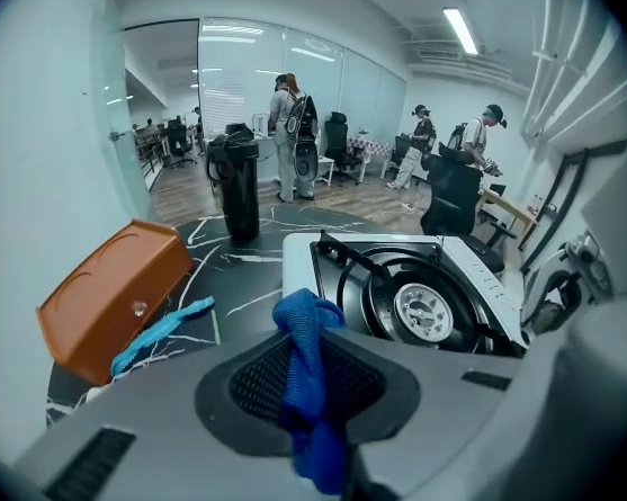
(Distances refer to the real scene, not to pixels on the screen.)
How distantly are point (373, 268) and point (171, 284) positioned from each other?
292 mm

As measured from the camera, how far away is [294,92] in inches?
56.48

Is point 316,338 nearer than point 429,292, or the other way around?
point 316,338

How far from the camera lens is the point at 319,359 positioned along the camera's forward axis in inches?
3.85

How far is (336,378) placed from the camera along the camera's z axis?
87mm

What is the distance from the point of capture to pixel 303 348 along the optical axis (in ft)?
0.32

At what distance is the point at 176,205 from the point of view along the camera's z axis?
1.82m

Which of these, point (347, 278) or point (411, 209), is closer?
point (347, 278)

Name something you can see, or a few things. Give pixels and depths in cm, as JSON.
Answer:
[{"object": "bunched blue cloth", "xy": [304, 385], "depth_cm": 9.4}]

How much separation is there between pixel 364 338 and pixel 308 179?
2127 mm

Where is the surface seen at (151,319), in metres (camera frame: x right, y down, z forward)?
(-0.232, 0.104, 0.175)

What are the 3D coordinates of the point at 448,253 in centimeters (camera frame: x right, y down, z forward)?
(21.4, 0.7, 23.4)

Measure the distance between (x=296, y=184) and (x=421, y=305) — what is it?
226.6 centimetres

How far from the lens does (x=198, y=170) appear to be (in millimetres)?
2906

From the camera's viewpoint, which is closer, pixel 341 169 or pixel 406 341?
pixel 406 341

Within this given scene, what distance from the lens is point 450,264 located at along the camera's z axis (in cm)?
21.7

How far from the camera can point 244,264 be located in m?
0.29

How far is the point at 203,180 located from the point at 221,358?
10.946 ft
